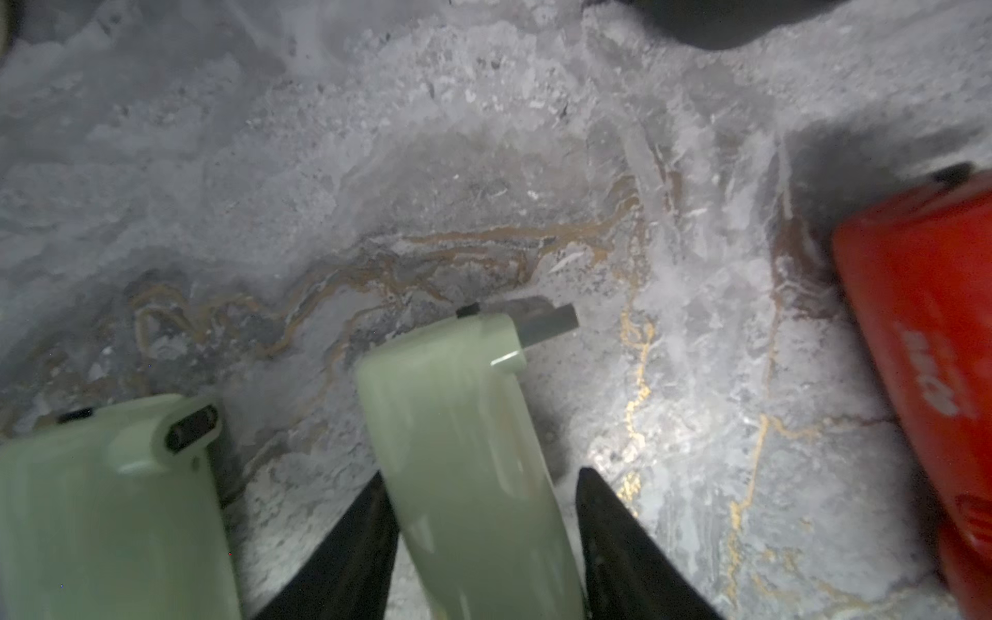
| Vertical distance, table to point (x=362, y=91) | 0.0cm. |
